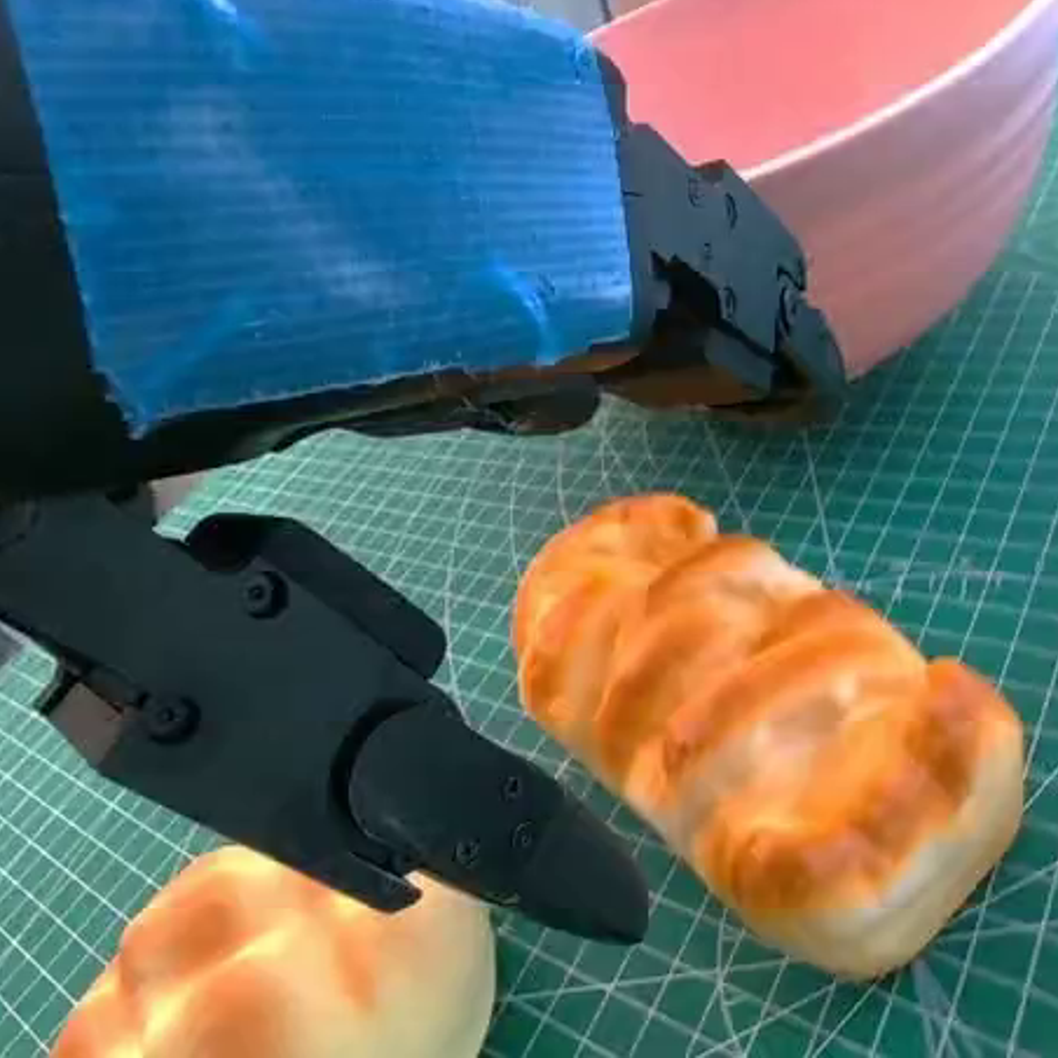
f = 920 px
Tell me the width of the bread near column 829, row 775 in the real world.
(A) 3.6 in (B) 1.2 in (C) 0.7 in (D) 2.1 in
(D) 2.1 in
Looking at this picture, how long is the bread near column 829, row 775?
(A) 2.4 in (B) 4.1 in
(B) 4.1 in
